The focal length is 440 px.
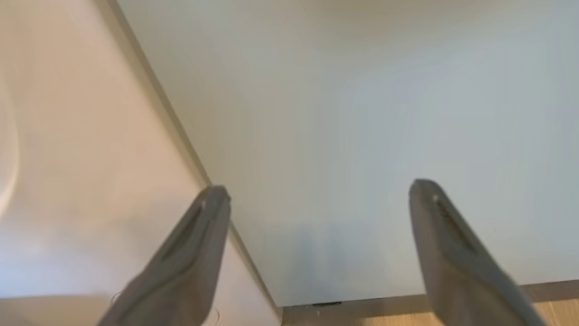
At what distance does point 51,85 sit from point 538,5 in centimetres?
27.7

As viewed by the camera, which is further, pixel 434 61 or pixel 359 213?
pixel 359 213

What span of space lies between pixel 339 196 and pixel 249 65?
129 mm

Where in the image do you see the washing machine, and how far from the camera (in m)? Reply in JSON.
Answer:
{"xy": [44, 86], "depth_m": 0.268}

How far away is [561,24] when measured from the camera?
0.222m

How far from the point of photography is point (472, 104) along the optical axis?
10.31 inches

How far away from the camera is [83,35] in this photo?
0.793 feet

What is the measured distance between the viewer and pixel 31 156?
31.3cm

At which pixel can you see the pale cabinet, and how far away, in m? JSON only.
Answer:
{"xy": [465, 41], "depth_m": 0.232}

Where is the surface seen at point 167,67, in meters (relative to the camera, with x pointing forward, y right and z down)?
(0.254, -0.069, -0.054)

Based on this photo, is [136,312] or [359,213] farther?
[359,213]

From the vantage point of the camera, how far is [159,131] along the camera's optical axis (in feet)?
0.951

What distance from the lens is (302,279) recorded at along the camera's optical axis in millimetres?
419

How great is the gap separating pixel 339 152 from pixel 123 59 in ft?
0.471

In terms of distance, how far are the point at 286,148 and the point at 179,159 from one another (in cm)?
7.5

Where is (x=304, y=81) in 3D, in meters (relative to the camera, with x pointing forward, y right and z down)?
(0.257, 0.009, -0.048)

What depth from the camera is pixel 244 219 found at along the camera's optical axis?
35.5cm

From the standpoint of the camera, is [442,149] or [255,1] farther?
[442,149]

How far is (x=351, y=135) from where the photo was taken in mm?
285
